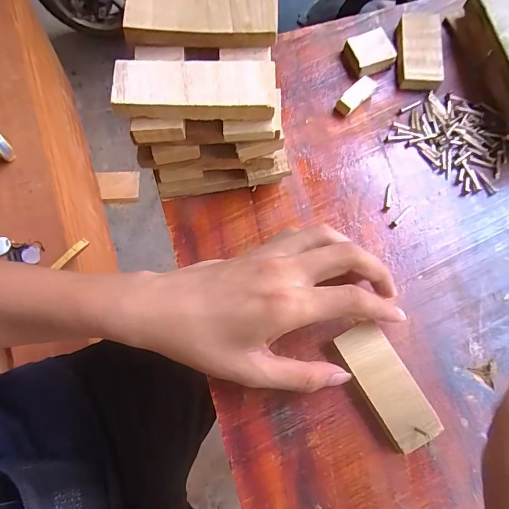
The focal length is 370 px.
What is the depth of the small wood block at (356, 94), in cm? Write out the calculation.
Edge pixels: (336, 113), (374, 80)
True span: about 4.2 cm
Apparent span = sqrt((374 - 336)^2 + (113 - 80)^2) = 50 px
Distance = focal length * true span / apparent span = 370 * 4.2 / 50 = 31.1 cm
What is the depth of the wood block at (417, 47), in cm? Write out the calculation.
Edge pixels: (418, 11), (420, 91)
True span: about 6.8 cm
Apparent span = sqrt((420 - 418)^2 + (91 - 11)^2) = 80 px
Distance = focal length * true span / apparent span = 370 * 6.8 / 80 = 31.4 cm
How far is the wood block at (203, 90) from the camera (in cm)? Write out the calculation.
Edge pixels: (111, 89), (275, 91)
True span: about 10.2 cm
Apparent span = sqrt((275 - 111)^2 + (91 - 89)^2) = 164 px
Distance = focal length * true span / apparent span = 370 * 10.2 / 164 = 23.0 cm
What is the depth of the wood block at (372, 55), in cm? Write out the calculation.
Edge pixels: (343, 62), (393, 45)
True span: about 4.5 cm
Apparent span = sqrt((393 - 343)^2 + (62 - 45)^2) = 53 px
Distance = focal length * true span / apparent span = 370 * 4.5 / 53 = 31.4 cm
